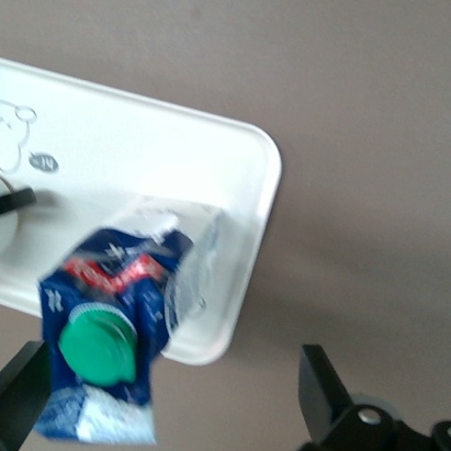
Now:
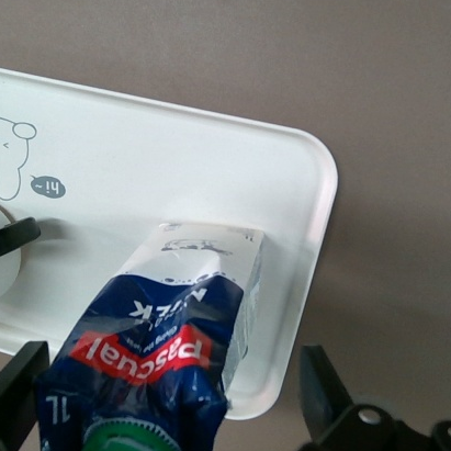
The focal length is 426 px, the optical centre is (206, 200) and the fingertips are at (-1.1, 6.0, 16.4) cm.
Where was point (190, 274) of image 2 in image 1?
[154, 229]
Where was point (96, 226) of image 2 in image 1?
[82, 197]
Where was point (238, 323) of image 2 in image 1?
[190, 269]
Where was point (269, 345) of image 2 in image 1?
[223, 302]
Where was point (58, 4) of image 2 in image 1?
[59, 10]
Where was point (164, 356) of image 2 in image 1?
[128, 274]
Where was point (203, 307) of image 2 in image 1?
[160, 248]
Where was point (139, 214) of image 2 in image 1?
[119, 189]
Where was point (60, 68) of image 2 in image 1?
[58, 63]
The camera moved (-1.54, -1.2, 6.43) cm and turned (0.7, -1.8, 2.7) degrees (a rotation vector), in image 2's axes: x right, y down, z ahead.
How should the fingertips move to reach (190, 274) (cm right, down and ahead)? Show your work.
Match in image 1: (154, 229)
Lens distortion: small
With the camera's turn undone = (154, 229) rotated by (-0.7, 1.8, -2.7) degrees = (169, 236)
Parallax in y = 236 - 274 = -38 px
Pixels from centre = 236 - 200 = 36 px
Depth = (focal length * move down - pixels from centre * move ahead) / parallax = (426 * (-1.2) - 36 * 6.43) / (-38) = (-511.2 - 231.48) / (-38) = -742.68 / (-38) = 19.5 cm
Right of the camera = (x - centre x) * depth / focal length = (190 - 206) * 19.5 / 426 = -0.7 cm
Down from the camera = (y - centre y) * depth / focal length = (274 - 200) * 19.5 / 426 = 3.4 cm
Offset = (right, down, depth) - fingertips = (-0.7, 3.4, 19.5) - (-1.1, 6.0, 16.4) = (0.4, -2.6, 3.1) cm
Would the fingertips close on that exact spot? no
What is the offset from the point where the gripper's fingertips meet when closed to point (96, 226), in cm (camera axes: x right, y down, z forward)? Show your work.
Match in image 1: (82, 197)
Lens distortion: small
With the camera's turn undone = (82, 197) rotated by (-0.7, 1.8, -2.7) degrees = (96, 208)
Parallax in y = 208 - 226 = -18 px
Pixels from centre = 208 - 200 = 8 px
Depth = (focal length * move down - pixels from centre * move ahead) / parallax = (426 * (-1.2) - 8 * 6.43) / (-18) = (-511.2 - 51.44) / (-18) = -562.64 / (-18) = 31.3 cm
Right of the camera = (x - centre x) * depth / focal length = (96 - 206) * 31.3 / 426 = -8.1 cm
Down from the camera = (y - centre y) * depth / focal length = (226 - 200) * 31.3 / 426 = 1.9 cm
Offset = (right, down, depth) - fingertips = (-8.1, 1.9, 31.3) - (-1.1, 6.0, 16.4) = (-7.0, -4.1, 14.9) cm
Would the fingertips close on that exact spot? no
